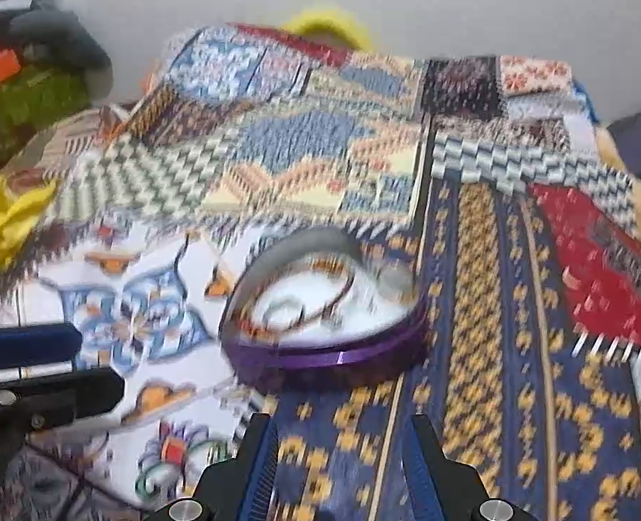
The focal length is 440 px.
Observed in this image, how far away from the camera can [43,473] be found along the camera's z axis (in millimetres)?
157

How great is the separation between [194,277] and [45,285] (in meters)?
0.106

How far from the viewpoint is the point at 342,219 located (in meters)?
0.309

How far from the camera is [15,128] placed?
1.217 metres

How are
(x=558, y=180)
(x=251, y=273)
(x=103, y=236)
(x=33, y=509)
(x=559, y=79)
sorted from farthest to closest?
(x=559, y=79) → (x=558, y=180) → (x=103, y=236) → (x=251, y=273) → (x=33, y=509)

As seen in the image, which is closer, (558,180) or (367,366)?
(367,366)

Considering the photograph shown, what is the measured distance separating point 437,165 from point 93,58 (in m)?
1.685

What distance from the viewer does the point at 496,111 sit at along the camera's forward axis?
0.622 metres

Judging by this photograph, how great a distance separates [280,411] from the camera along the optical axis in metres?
0.195

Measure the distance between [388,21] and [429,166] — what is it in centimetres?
115.8

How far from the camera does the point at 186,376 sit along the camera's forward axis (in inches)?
8.70

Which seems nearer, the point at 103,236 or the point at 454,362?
the point at 454,362

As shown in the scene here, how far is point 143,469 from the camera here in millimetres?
177

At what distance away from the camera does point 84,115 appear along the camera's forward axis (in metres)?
1.040

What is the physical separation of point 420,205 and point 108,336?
0.750 feet

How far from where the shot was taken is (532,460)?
0.499ft

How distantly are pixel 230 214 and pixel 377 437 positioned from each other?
0.702 ft

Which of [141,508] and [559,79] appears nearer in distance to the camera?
[141,508]

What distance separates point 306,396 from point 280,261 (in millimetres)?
84

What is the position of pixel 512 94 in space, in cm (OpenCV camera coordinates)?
(29.6, -27.0, 61.2)

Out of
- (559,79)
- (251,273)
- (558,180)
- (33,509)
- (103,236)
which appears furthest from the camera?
(559,79)

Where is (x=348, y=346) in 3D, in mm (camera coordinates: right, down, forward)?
(12, 36, 184)

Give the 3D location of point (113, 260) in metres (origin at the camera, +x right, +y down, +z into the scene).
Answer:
(-0.150, -0.004, 0.295)
